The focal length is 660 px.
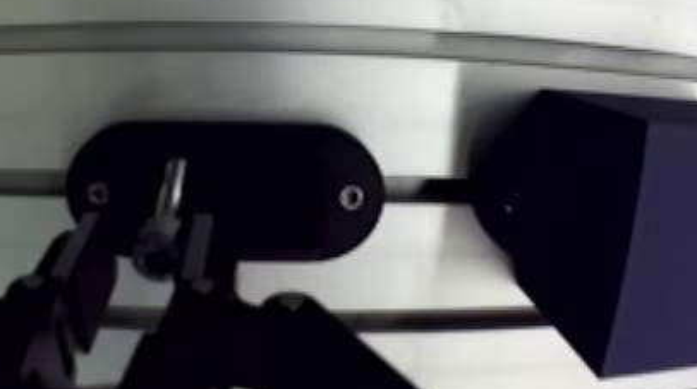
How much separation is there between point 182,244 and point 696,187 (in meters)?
0.138

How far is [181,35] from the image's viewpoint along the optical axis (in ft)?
0.683

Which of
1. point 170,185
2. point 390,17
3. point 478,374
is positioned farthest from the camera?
point 478,374

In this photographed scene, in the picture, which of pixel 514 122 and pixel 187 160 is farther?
pixel 514 122

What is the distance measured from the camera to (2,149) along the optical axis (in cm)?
20.3

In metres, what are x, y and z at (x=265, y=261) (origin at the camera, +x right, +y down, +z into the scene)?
(-0.027, 0.022, 0.213)

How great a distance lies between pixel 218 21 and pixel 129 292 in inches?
3.95

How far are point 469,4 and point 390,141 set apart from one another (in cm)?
5.4

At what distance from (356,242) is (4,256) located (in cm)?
12.6

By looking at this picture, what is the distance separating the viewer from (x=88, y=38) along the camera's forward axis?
204mm

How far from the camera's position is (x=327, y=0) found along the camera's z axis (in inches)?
8.09

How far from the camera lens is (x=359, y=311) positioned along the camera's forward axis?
24.4 cm

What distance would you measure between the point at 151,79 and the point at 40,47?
1.66 inches

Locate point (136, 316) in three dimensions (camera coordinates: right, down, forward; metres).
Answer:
(-0.077, 0.045, 0.230)

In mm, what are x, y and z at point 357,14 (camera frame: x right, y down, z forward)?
(4, -58, 208)

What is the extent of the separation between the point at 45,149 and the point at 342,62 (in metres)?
0.104

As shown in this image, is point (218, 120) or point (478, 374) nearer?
point (218, 120)

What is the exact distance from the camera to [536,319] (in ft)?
0.832

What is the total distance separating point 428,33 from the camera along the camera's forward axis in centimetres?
21.9

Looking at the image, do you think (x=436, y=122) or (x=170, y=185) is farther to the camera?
(x=436, y=122)

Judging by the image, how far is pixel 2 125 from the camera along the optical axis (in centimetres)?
20.1

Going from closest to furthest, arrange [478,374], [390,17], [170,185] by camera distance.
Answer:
[170,185] → [390,17] → [478,374]

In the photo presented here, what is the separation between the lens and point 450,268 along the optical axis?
0.778 feet
